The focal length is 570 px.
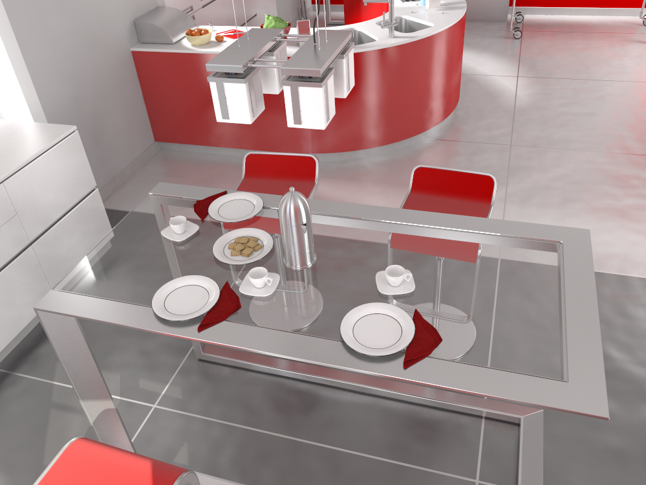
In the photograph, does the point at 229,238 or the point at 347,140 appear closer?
the point at 229,238

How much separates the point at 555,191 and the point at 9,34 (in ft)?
11.9

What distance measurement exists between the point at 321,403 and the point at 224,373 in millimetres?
531

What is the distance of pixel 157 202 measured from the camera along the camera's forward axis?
2314 mm

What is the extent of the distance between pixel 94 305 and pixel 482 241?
1301mm

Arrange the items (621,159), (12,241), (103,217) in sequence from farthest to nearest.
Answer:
1. (621,159)
2. (103,217)
3. (12,241)

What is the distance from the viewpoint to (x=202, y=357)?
294 centimetres

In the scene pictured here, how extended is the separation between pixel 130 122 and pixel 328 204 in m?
2.89

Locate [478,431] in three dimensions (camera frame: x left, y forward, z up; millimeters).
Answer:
(-682, 2513, -827)

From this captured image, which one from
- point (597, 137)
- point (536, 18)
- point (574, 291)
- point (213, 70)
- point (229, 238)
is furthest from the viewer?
point (536, 18)

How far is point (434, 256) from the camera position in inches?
75.6

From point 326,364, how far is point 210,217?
34.5 inches

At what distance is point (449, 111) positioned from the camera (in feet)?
16.0

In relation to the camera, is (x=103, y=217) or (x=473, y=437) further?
(x=103, y=217)

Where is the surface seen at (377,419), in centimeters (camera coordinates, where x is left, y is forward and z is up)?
(-25, 260, -80)

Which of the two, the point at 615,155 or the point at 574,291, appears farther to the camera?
the point at 615,155

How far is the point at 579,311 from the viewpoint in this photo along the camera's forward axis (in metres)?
1.67

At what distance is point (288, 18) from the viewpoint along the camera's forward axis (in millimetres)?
7364

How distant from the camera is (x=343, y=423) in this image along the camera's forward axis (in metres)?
2.59

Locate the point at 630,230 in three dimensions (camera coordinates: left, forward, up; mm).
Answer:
(-1923, 3591, 73)

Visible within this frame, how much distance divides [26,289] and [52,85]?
4.65ft

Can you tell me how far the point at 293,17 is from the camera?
7.53 meters

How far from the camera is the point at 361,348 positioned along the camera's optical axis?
1.59 m
